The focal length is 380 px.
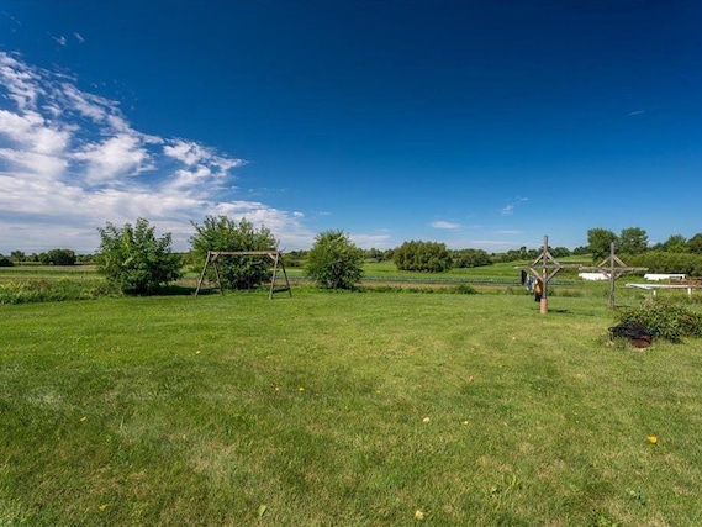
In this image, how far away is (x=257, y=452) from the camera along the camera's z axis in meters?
3.90

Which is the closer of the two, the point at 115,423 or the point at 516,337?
the point at 115,423

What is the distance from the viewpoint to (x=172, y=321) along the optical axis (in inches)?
458

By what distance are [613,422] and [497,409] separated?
133 centimetres

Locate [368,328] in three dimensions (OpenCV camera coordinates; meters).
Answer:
(0.50, 1.88, 10.84)

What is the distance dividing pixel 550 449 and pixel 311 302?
14.2m

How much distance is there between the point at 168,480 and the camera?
3426 mm

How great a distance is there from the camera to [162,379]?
238 inches

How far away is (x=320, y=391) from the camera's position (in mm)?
5672

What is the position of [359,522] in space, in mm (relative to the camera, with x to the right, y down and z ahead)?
(67, 1996, 2923)

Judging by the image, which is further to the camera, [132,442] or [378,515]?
[132,442]

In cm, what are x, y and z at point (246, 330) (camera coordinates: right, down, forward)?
(-285, 182, 1038)

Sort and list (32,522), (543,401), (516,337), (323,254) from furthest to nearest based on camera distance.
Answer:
(323,254), (516,337), (543,401), (32,522)

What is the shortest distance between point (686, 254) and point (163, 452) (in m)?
74.3

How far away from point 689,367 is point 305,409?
23.3ft

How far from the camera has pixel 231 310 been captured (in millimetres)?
14756

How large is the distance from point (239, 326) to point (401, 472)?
26.9ft

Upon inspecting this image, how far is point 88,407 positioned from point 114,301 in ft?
47.9

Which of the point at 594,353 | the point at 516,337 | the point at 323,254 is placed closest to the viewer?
the point at 594,353

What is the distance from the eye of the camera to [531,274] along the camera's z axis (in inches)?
654

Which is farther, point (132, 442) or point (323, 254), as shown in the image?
point (323, 254)

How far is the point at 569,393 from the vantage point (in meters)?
5.63

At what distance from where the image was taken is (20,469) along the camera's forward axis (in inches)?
139
